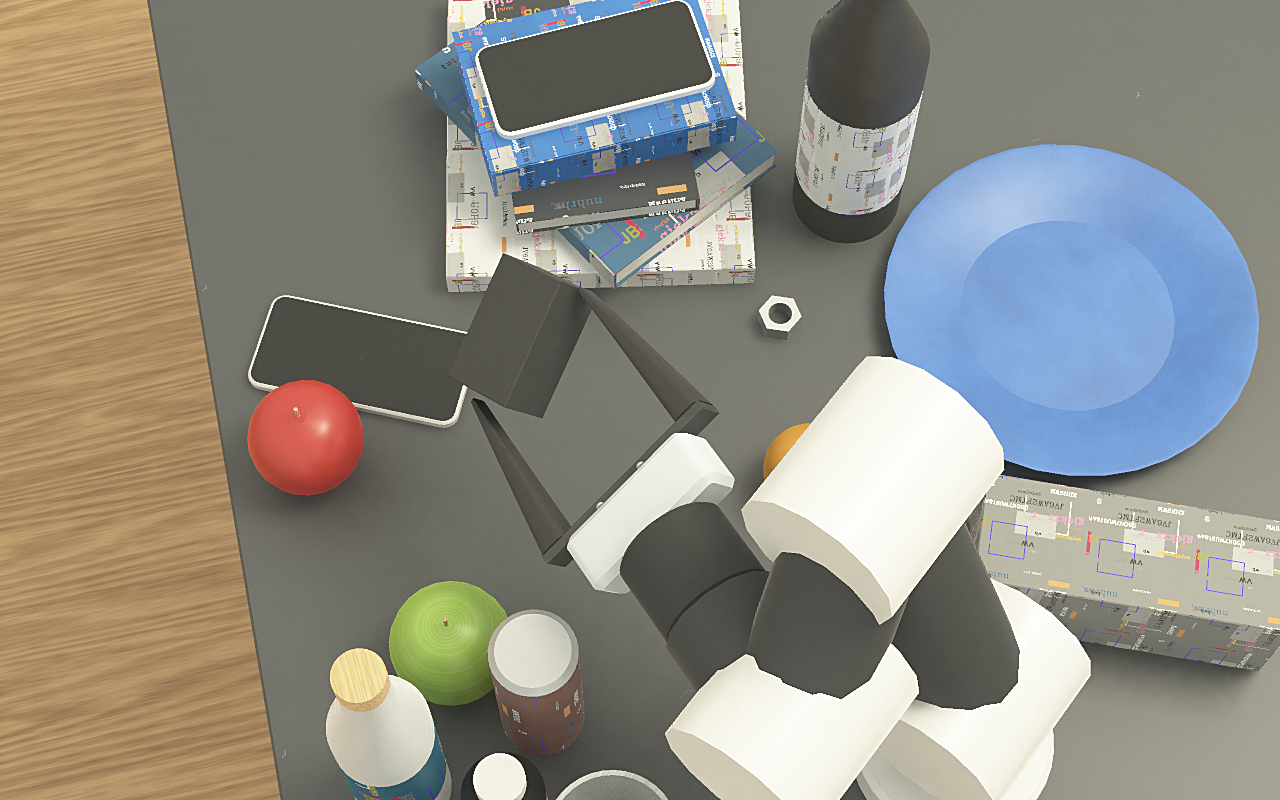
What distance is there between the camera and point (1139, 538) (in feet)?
4.330

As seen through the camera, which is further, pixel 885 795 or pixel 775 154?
pixel 775 154

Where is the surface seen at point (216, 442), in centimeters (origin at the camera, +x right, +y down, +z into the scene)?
(-42.3, 4.2, 212.0)

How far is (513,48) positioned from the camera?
1.450 m

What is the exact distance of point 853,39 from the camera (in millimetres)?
1305

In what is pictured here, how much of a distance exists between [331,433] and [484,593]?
146 millimetres

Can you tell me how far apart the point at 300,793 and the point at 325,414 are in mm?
241

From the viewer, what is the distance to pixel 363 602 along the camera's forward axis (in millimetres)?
1386

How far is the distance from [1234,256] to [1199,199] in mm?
49

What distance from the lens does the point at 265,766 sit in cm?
198.1

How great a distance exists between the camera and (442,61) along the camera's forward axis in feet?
4.956

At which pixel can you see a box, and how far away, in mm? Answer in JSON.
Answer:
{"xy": [521, 337], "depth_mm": 1249}

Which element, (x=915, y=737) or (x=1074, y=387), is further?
(x=1074, y=387)

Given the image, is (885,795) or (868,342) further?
(868,342)

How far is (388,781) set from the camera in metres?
1.209

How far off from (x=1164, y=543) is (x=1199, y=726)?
126 mm

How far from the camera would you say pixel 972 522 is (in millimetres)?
1390

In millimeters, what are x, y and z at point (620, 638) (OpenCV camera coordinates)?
(-13, 154, 1375)
